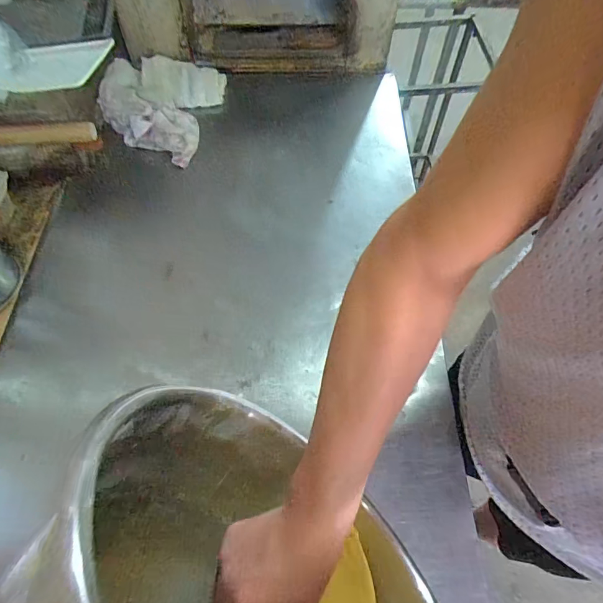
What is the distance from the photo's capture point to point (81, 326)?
825 mm

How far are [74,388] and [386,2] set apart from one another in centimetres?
108.5

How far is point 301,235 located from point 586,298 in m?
0.57

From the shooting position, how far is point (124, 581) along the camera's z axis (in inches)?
17.24

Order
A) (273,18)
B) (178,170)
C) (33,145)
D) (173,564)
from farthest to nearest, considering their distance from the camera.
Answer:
1. (273,18)
2. (178,170)
3. (33,145)
4. (173,564)

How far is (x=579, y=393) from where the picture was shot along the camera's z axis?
0.26 metres

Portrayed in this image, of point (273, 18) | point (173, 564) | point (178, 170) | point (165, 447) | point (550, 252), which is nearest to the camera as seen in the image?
point (550, 252)

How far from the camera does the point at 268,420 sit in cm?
46.9

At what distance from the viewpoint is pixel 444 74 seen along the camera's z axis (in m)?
1.75

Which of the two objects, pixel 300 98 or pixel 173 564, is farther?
pixel 300 98

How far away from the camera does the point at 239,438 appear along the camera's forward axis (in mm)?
463

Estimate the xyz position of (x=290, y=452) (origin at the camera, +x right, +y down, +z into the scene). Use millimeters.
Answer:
(-13, 178, 489)

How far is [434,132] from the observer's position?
78.82 inches

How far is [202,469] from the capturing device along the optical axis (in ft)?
1.51

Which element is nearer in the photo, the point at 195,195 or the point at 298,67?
the point at 195,195

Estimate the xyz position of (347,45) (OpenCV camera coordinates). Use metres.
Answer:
(0.105, -0.588, 0.955)

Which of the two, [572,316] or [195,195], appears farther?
[195,195]

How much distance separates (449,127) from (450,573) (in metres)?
1.98

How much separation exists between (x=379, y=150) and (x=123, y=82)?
21.15 inches

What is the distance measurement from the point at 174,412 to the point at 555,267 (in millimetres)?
327

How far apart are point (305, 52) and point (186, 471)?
0.94 meters

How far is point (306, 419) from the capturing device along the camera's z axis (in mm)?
595

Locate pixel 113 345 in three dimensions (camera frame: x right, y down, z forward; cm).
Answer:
(-37.8, 8.8, 83.8)
